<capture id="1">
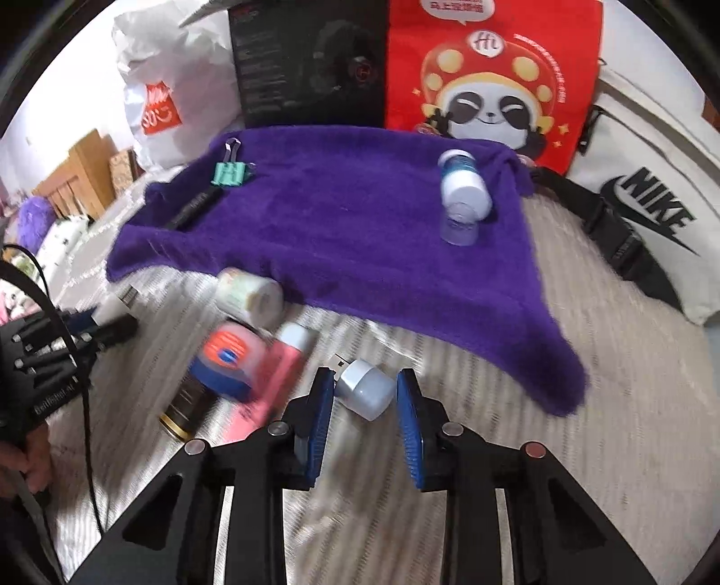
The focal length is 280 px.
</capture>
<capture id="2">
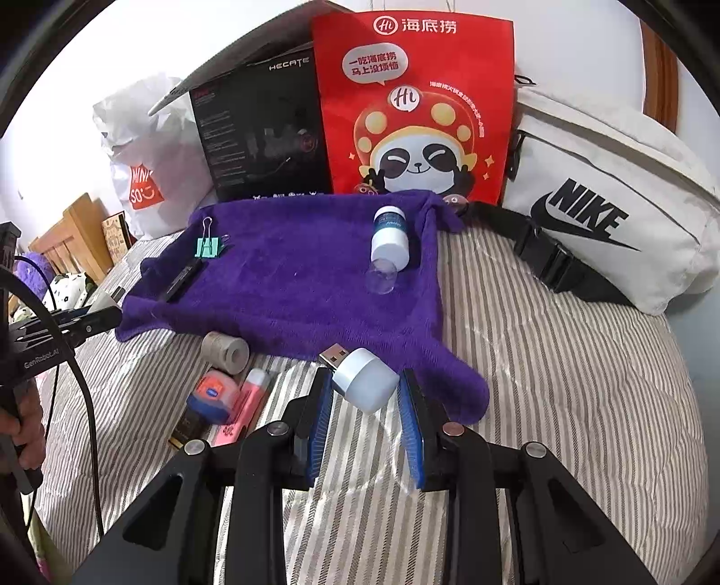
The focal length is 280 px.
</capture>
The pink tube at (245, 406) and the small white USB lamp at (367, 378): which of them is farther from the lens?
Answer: pink tube
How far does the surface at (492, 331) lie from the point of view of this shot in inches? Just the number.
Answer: 8.5
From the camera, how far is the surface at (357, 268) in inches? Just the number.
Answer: 10.8
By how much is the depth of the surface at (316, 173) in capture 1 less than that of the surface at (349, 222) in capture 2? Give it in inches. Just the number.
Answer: 2.9
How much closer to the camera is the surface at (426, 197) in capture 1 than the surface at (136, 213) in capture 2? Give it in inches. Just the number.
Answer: 4.6
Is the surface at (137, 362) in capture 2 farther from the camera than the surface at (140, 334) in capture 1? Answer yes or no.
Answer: yes
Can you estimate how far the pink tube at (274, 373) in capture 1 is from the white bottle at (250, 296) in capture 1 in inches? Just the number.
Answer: 1.7
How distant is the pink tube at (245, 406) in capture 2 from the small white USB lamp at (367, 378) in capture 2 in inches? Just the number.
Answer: 4.6
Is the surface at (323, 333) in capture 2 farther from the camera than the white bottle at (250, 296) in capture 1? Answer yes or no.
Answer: yes
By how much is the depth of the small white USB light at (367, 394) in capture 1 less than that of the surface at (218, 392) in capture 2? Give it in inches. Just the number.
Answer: 2.2
